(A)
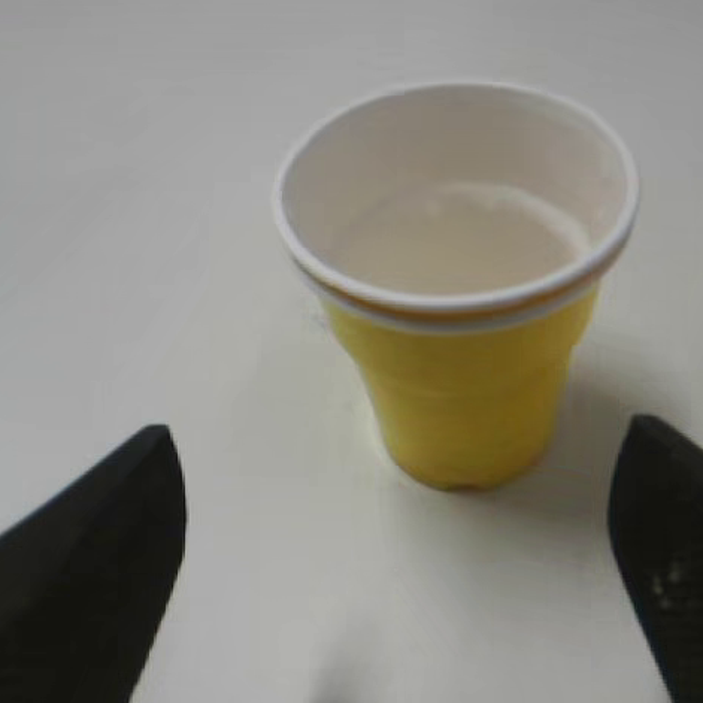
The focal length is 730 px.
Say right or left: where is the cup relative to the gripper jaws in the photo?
right

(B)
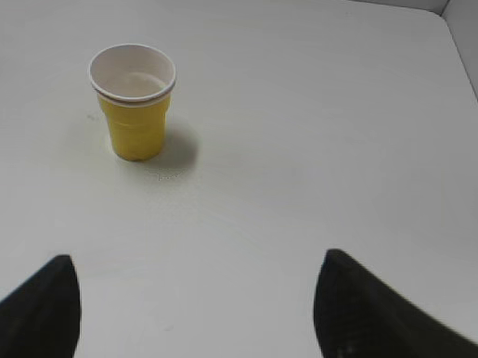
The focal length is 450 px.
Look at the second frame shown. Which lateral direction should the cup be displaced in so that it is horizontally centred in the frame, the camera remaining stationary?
right

